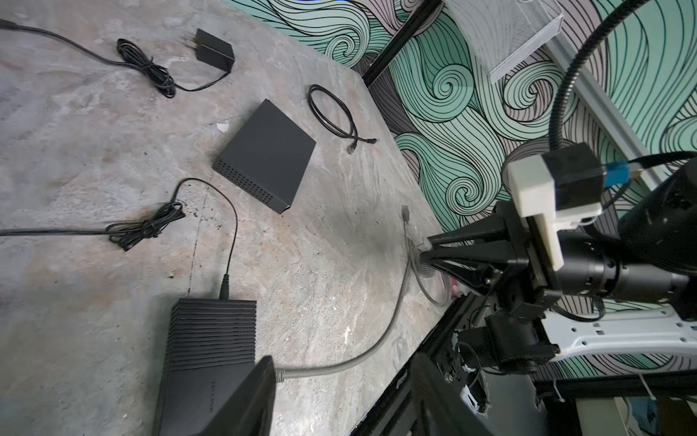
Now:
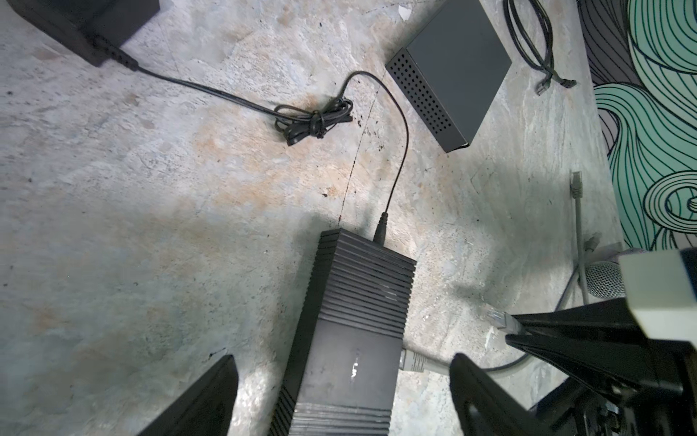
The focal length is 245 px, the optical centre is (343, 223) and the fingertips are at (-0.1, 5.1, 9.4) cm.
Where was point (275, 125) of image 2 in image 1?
[110, 239]
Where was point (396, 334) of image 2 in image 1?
[248, 359]
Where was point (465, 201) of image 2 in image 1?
[304, 243]
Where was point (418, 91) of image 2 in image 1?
[241, 180]
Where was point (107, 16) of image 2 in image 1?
out of view
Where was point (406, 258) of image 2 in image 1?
[248, 302]
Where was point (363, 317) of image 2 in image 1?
[214, 357]
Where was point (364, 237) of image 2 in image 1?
[208, 298]
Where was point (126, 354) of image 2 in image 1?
out of view
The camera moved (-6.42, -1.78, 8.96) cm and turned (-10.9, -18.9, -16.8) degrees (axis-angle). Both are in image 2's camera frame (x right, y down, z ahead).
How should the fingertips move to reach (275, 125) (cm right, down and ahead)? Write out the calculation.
In image 1: (110, 239)
Lens distortion: small
With the camera's turn undone = (110, 239) rotated by (10.9, 18.9, 16.8) degrees = (236, 148)
Parallax in x = 236 - 275 = -39 px
Pixels from centre = 236 - 343 = -107 px
Depth = (focal length × move right - pixels from centre × move ahead) / parallax = (245 × (-6.42) - (-107) × 8.96) / (-39) = (-1572.9 - (-958.72)) / (-39) = -614.18 / (-39) = 15.7 cm
Right of the camera ≈ -4.4 cm
Down from the camera ≈ -5.9 cm
From the fingertips = (right, down, depth) - fingertips = (-4.4, -5.9, 15.7) - (-0.1, 5.1, 9.4) = (-4.3, -11.0, 6.3) cm
Is that point where the fingertips would close? no
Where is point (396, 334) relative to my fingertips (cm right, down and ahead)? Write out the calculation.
In image 1: (248, 359)
Lens distortion: small
With the camera's turn undone = (248, 359) rotated by (10.9, 18.9, 16.8) degrees = (313, 279)
Parallax in x = 313 - 396 = -83 px
Pixels from centre = 313 - 343 = -30 px
Depth = (focal length × move right - pixels from centre × move ahead) / parallax = (245 × (-6.42) - (-30) × 8.96) / (-83) = (-1572.9 - (-268.8)) / (-83) = -1304.1 / (-83) = 15.7 cm
Right of the camera ≈ 3.4 cm
Down from the camera ≈ 6.6 cm
From the fingertips = (right, down, depth) - fingertips = (3.4, 6.6, 15.7) - (-0.1, 5.1, 9.4) = (3.5, 1.5, 6.3) cm
Is that point where the fingertips would close? no
